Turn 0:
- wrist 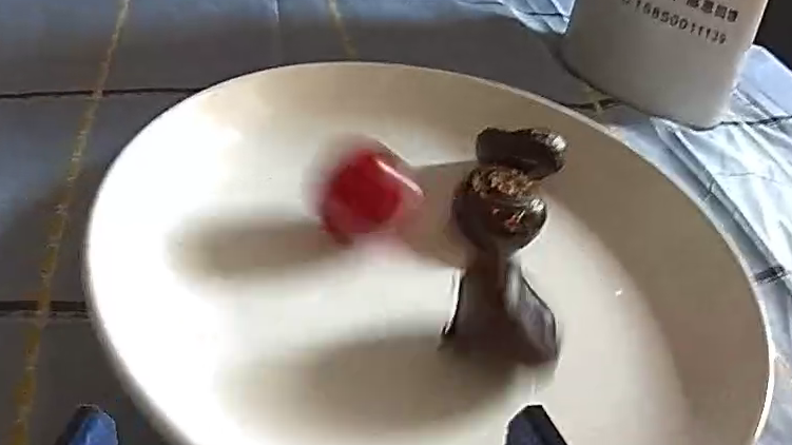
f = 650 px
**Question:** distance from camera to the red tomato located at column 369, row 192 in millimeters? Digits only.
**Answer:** 235

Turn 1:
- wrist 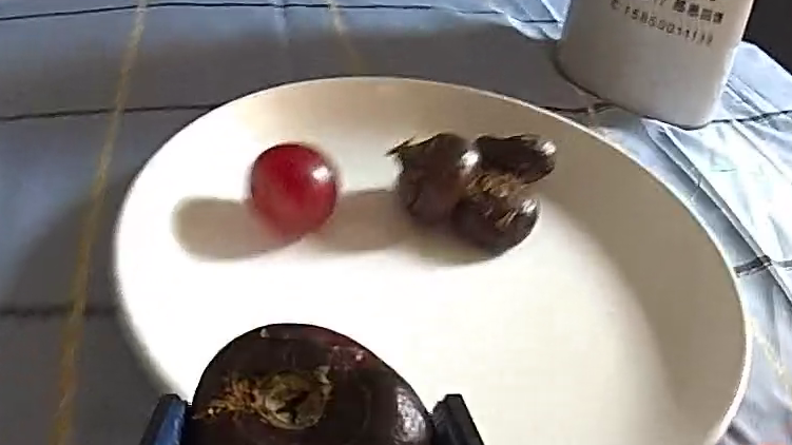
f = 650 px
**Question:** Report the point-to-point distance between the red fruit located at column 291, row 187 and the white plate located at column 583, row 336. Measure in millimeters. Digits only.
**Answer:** 136

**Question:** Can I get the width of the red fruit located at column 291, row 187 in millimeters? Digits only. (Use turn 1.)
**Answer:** 38

